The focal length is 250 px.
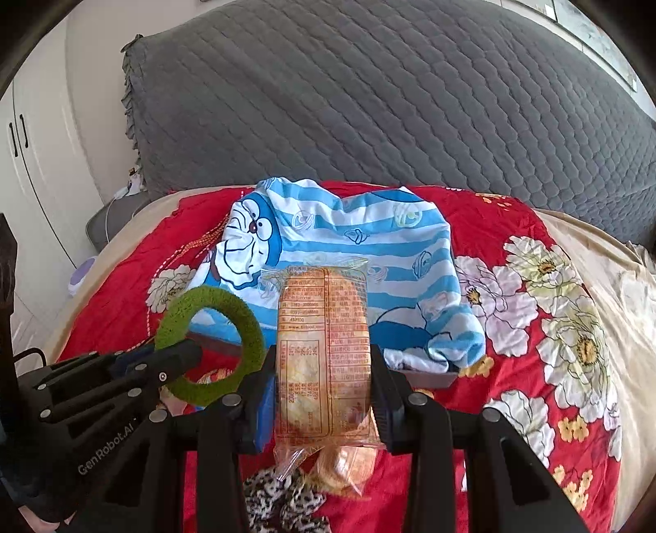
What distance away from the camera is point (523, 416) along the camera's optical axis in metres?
0.158

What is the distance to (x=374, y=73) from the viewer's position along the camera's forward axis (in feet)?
1.270

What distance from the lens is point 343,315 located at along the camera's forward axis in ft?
0.347

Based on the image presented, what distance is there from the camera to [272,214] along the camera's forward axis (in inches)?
14.07

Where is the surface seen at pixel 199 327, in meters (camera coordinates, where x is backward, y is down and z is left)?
(-0.235, 0.042, 0.132)

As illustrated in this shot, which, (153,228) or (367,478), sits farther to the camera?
(153,228)

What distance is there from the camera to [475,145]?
17.29 inches

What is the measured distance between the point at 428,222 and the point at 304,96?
0.412 meters

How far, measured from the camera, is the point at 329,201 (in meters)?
0.345

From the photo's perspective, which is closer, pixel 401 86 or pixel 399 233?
pixel 399 233

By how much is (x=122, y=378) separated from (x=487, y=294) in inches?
13.78

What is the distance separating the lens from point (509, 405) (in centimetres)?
17.0

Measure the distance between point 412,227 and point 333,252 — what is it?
11.4 centimetres

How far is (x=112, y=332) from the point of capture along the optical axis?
27.5 centimetres

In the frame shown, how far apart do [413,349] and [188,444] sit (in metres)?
0.187

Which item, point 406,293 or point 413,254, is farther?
point 413,254

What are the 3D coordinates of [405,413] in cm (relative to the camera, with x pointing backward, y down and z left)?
(-7.2, 4.2, -2.6)

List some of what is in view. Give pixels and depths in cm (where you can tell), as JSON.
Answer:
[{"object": "leopard-print scrunchie", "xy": [283, 500], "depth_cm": 13.9}, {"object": "clear-wrapped snack pack", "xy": [324, 353]}]
